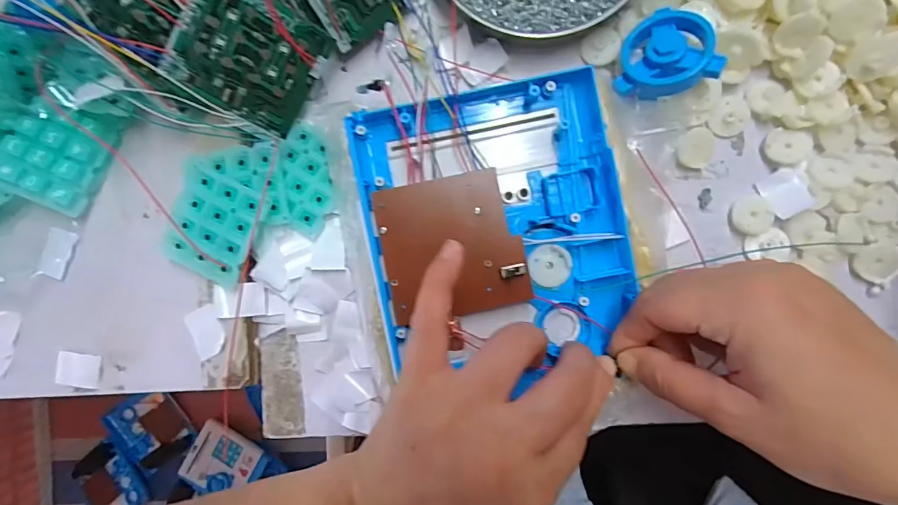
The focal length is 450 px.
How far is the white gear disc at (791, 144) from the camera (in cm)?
27.0
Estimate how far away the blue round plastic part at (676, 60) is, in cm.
26.0
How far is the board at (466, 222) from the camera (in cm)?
24.2
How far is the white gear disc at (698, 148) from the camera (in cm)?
27.3
